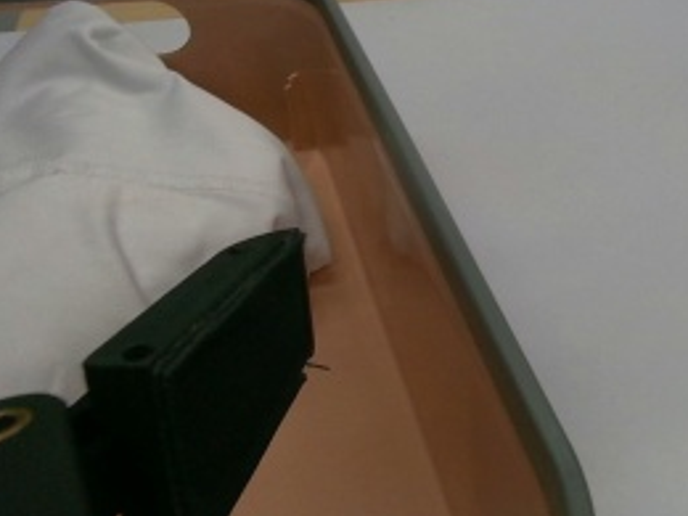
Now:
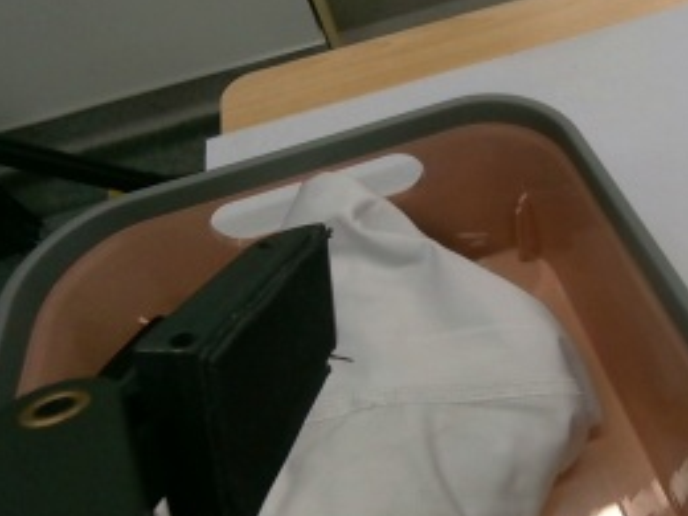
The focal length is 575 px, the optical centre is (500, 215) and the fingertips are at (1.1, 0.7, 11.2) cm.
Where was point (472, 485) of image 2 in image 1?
[150, 249]
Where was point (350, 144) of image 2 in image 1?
out of view
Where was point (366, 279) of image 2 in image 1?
[96, 97]
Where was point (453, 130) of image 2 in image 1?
out of view
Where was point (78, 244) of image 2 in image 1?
out of view
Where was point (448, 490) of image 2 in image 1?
[120, 248]
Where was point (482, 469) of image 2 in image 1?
[166, 239]
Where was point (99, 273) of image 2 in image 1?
out of view
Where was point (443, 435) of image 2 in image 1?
[129, 205]
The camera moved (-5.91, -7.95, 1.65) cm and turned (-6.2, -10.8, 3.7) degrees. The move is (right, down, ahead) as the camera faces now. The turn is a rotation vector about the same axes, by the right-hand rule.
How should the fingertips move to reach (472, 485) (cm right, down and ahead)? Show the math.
Match in image 1: (150, 249)
Lens distortion: small
Without the rotation = (150, 249) rotated by (6.2, 10.8, -3.7) degrees = (286, 204)
Parallax in y = 204 - 485 = -281 px
Pixels from centre = 204 - 215 = -11 px
Depth = (focal length * move down - pixels from centre * move ahead) / parallax = (575 * (-7.95) - (-11) * 1.65) / (-281) = (-4571.25 - (-18.15)) / (-281) = -4553.1 / (-281) = 16.2 cm
Right of the camera = (x - centre x) * depth / focal length = (472 - 500) * 16.2 / 575 = -0.8 cm
Down from the camera = (y - centre y) * depth / focal length = (485 - 215) * 16.2 / 575 = 7.6 cm
From the fingertips = (right, down, depth) - fingertips = (-0.8, 7.6, 16.2) - (1.1, 0.7, 11.2) = (-1.9, 6.9, 5.0) cm
Between the fingers? no
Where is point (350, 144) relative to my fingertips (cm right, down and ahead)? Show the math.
Match in image 1: out of view, so can't triangulate
Depth ~ 21.6 cm
Right of the camera = (x - centre x) * depth / focal length = (350 - 500) * 21.6 / 575 = -5.6 cm
Down from the camera = (y - centre y) * depth / focal length = (144 - 215) * 21.6 / 575 = -2.7 cm
From the fingertips = (right, down, depth) - fingertips = (-5.6, -2.7, 21.6) - (1.1, 0.7, 11.2) = (-6.7, -3.4, 10.4) cm
Between the fingers? no
